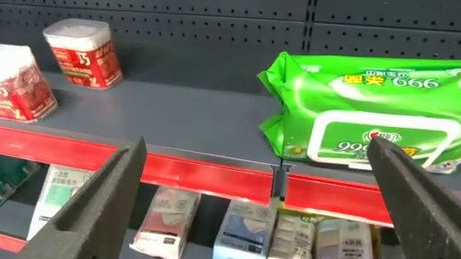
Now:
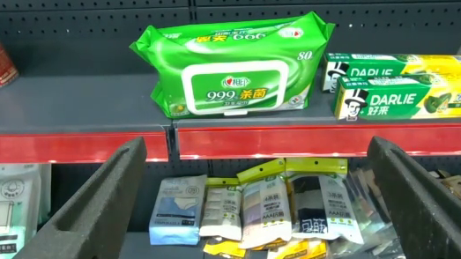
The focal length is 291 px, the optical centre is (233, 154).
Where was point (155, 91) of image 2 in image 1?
[268, 122]
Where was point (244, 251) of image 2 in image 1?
out of view
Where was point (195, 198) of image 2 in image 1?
[265, 223]
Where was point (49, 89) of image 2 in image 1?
[150, 97]
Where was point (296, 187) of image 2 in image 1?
[385, 237]
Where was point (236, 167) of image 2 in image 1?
hidden
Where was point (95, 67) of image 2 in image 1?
[196, 78]
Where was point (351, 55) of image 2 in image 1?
out of view
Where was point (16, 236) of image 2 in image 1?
hidden
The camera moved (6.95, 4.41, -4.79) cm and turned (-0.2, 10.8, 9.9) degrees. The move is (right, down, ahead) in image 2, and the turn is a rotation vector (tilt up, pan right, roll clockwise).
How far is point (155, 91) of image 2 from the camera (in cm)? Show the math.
Same point in image 1: (268, 122)
Lens distortion: small
Without the rotation = (268, 122) rotated by (0.2, -10.8, -9.9) degrees = (207, 120)
Disparity in x = 207 - 155 = 52 px
Pixels from centre = 207 - 233 = -26 px
Depth = (focal length * move right - pixels from centre * move ahead) / disparity = (291 * 6.95 - (-26) * (-4.79)) / 52 = (2022.45 - 124.54) / 52 = 1897.91 / 52 = 36.5 cm
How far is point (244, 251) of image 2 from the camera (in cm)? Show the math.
Same point in image 1: out of view, so can't triangulate
Estimated depth: about 66.9 cm
